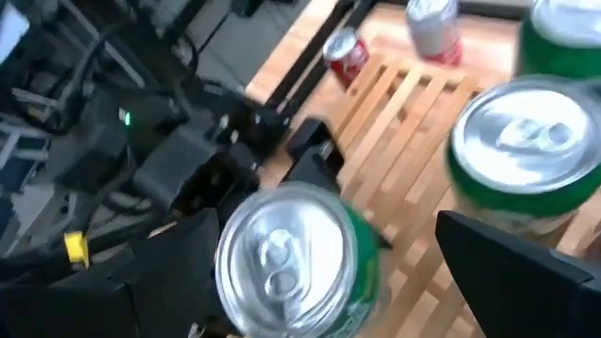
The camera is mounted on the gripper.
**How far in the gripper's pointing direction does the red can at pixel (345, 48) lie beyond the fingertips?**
387 millimetres

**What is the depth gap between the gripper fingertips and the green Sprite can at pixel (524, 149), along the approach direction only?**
28 millimetres

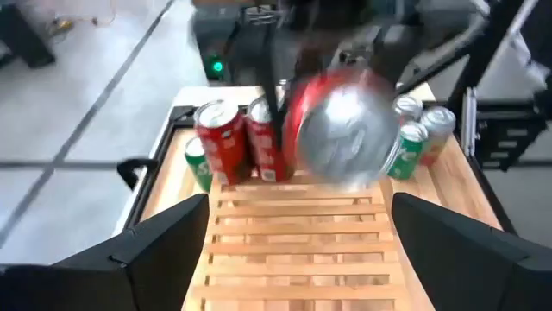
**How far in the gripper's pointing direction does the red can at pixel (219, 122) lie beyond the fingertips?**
242 millimetres

